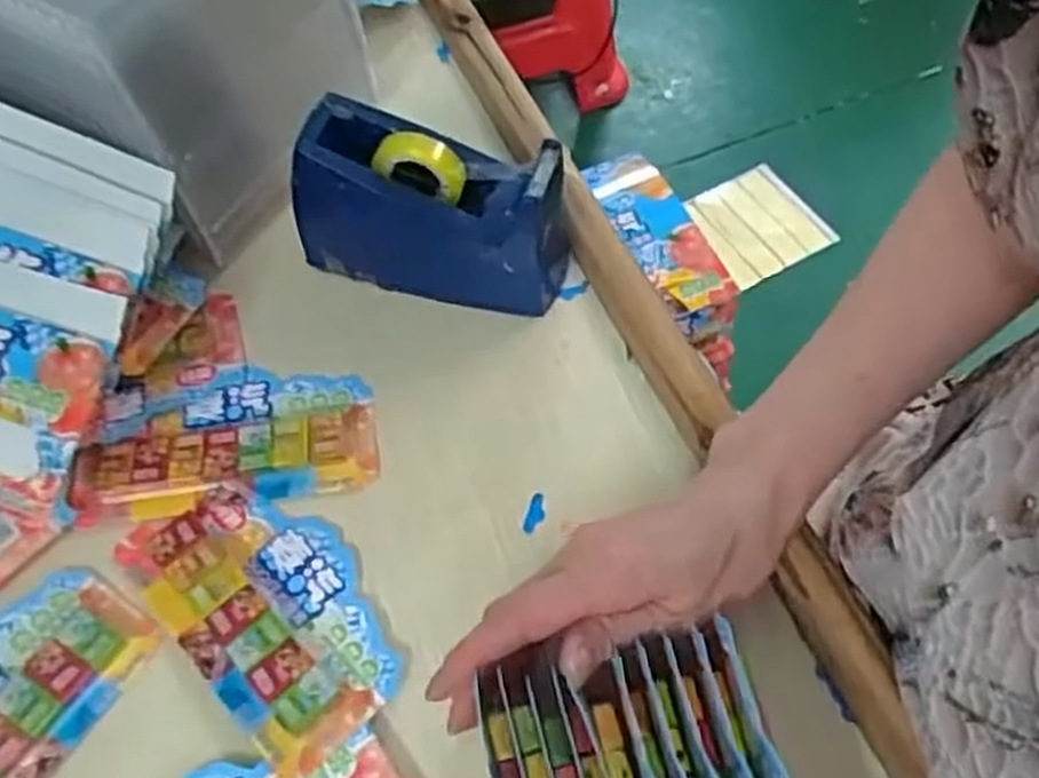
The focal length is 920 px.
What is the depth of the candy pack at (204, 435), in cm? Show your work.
Edges: (72, 461), (374, 418)
Actual size ≈ 14.9 cm
Apparent size = sqrt((374 - 72)^2 + (461 - 418)^2) = 305 px
Distance from the camera = focal length * actual size / apparent size = 920 * 14.9 / 305 = 44.9 cm
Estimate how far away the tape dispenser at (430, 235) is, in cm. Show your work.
Edges: (291, 181), (570, 240)
Actual size ≈ 14.6 cm
Apparent size = sqrt((570 - 291)^2 + (240 - 181)^2) = 285 px
Distance from the camera = focal length * actual size / apparent size = 920 * 14.6 / 285 = 47.1 cm
